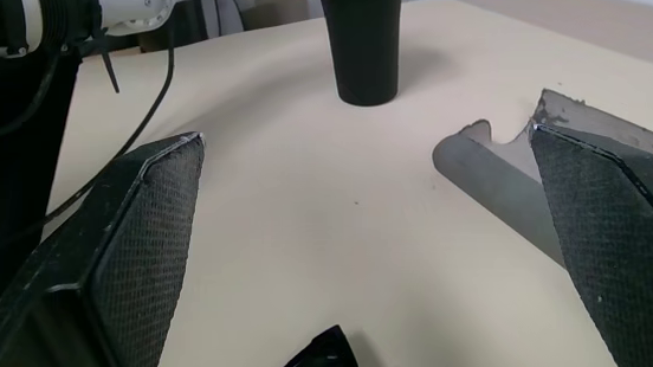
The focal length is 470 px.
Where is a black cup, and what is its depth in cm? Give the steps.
Location: (366, 73)
Opposite edges: (329, 37), (399, 37)
Size in pixels = 399 - 329 = 70 px
True size: about 6.4 cm
Depth = focal length * true size / size in pixels = 470 * 6.4 / 70 = 43.0 cm
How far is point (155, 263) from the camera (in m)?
0.073
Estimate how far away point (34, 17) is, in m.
0.292
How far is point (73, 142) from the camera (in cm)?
44.4
